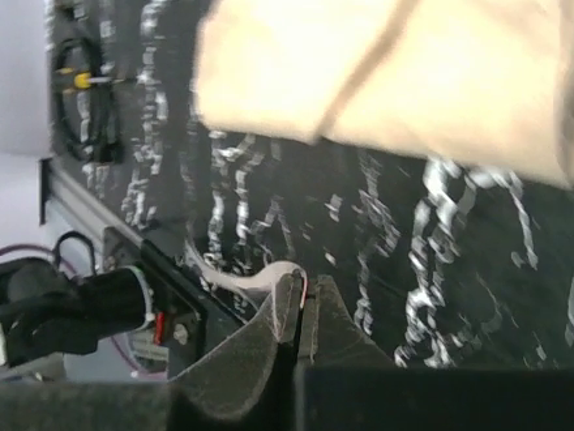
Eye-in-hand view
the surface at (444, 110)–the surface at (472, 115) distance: 16 millimetres
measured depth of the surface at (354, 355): 87 millimetres
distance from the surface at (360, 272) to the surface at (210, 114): 150 millimetres
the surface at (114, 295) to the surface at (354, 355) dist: 486 millimetres
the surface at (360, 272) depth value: 351 millimetres
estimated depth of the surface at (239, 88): 367 millimetres
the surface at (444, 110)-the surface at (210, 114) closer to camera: the surface at (444, 110)
